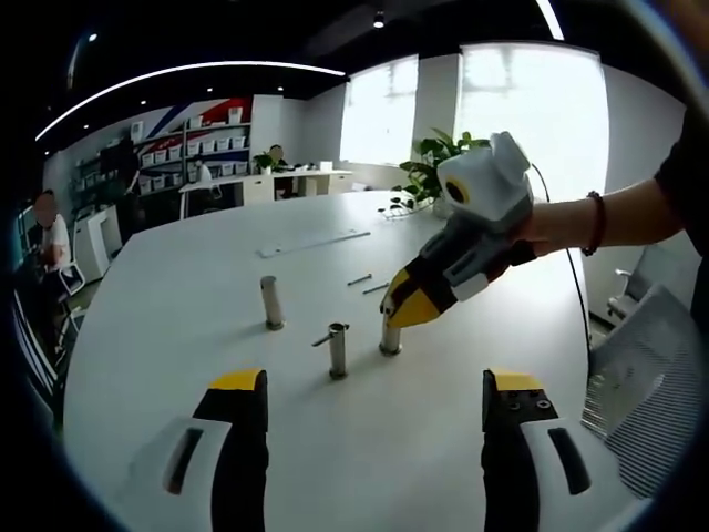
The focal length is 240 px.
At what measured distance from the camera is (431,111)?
2.38 metres

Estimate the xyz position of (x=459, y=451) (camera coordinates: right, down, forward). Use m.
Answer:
(0.075, 0.151, 0.142)

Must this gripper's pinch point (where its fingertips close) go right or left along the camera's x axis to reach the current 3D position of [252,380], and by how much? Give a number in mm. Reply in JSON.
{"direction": "left", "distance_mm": 56}

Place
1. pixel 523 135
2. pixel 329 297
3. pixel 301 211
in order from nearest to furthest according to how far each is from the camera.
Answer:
pixel 329 297 → pixel 301 211 → pixel 523 135

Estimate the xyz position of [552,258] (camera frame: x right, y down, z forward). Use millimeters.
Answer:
(604, -38, 604)

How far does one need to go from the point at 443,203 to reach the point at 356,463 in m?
0.86

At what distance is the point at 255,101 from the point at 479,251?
5760 mm

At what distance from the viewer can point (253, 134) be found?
4033 millimetres

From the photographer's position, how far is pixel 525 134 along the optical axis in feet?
5.59

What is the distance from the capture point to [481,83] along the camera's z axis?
5.942 ft

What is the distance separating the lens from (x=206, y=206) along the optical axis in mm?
3134

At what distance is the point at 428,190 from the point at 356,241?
39.7 centimetres

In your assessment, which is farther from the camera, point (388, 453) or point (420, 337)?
point (420, 337)

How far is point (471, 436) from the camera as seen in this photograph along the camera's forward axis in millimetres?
155

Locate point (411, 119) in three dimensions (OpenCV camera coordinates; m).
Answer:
(0.590, -2.128, 2.780)

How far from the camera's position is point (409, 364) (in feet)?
0.78

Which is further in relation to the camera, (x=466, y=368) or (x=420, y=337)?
(x=420, y=337)

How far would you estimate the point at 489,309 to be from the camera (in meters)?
0.34

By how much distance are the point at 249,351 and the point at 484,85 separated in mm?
3048

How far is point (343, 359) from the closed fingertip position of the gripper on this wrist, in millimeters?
98

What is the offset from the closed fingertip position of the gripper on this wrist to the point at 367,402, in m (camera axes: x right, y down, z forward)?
(-0.006, 0.062, 0.075)

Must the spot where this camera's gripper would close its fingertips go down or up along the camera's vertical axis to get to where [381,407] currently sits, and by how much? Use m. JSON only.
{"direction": "down", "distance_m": 0.066}

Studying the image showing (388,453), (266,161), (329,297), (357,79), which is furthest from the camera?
(357,79)

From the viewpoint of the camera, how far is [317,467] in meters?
0.13

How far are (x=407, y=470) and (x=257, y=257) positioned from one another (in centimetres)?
44.5

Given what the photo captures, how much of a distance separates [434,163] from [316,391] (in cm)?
84.9

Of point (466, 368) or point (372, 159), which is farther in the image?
point (372, 159)
